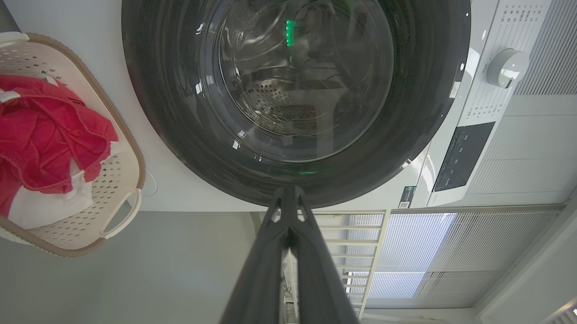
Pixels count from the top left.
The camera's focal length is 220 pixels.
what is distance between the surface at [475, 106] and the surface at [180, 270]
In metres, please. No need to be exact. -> Approx. 0.95 metres.
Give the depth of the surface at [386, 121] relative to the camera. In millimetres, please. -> Approx. 352 millimetres.
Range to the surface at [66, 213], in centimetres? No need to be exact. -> Approx. 36 centimetres.
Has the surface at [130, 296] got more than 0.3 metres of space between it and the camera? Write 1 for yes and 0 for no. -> 1
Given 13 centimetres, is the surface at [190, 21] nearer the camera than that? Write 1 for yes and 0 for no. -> 0
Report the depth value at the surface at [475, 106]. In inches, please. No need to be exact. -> Approx. 14 inches.
